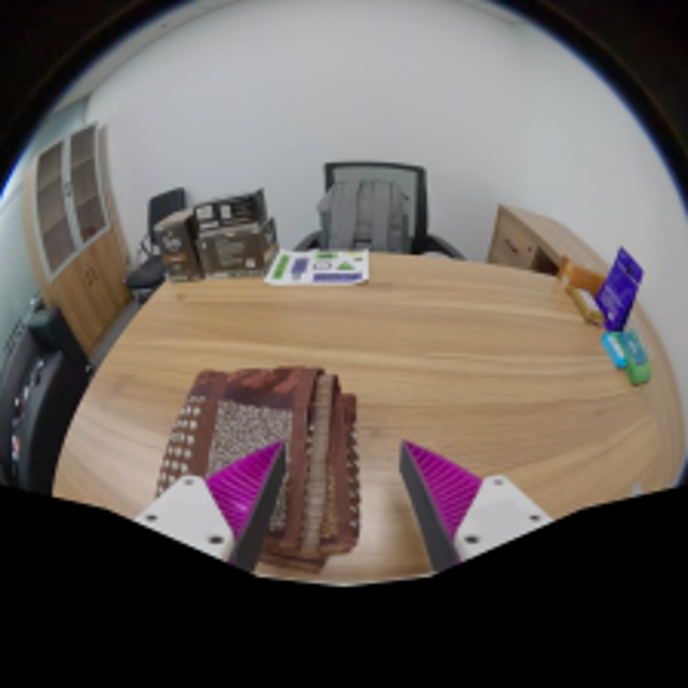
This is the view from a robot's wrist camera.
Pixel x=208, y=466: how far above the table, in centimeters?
4.6
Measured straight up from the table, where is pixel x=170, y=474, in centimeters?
4.6
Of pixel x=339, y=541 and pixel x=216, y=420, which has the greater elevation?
pixel x=216, y=420
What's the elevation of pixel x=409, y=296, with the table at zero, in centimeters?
0.0
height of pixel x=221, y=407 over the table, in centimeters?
5.1
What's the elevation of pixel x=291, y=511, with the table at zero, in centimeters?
3.4
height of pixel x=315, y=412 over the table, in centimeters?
4.4
